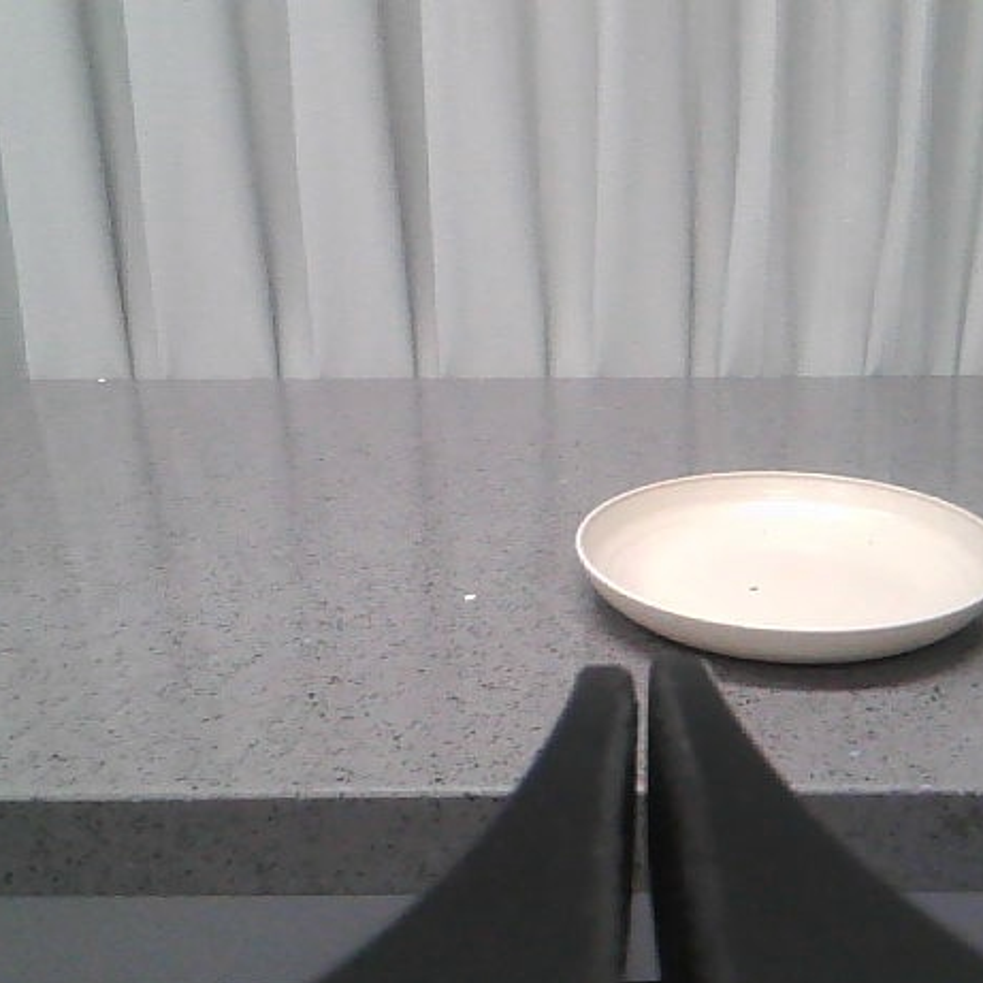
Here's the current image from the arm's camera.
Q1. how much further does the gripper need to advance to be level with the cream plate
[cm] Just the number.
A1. 34.7

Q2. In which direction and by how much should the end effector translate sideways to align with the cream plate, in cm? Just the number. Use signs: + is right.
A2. +6.9

